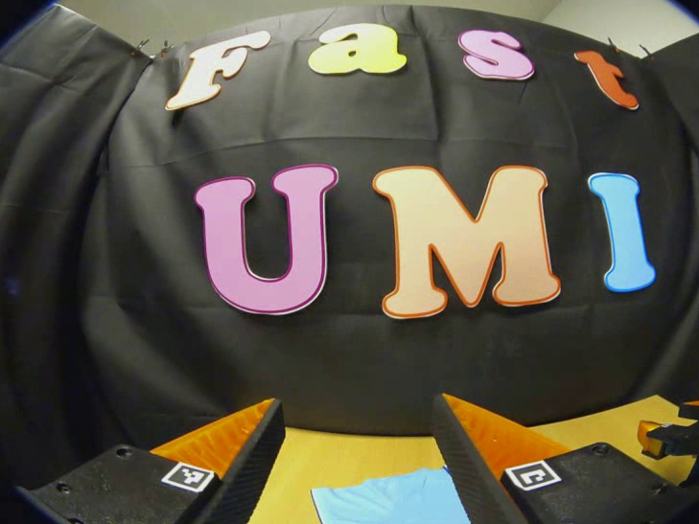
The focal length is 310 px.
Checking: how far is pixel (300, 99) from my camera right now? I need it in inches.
Approximately 24.3 in.
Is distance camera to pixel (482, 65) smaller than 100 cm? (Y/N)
Y.
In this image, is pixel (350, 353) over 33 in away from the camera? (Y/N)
N.
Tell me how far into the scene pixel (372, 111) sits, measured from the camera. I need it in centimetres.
Approximately 57.9 cm.
